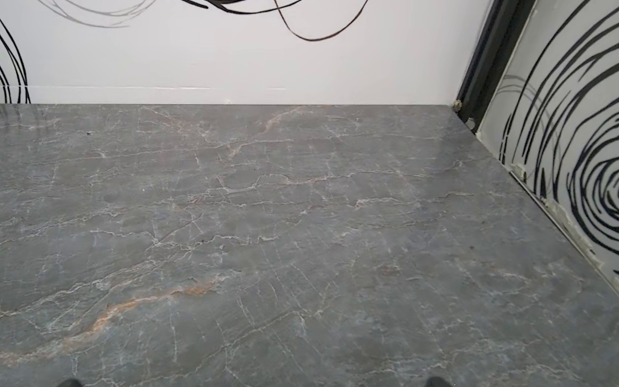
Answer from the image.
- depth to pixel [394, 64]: 48.0 centimeters
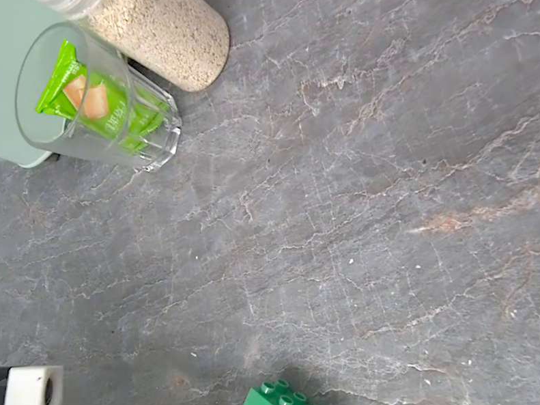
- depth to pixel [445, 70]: 29.1 centimeters
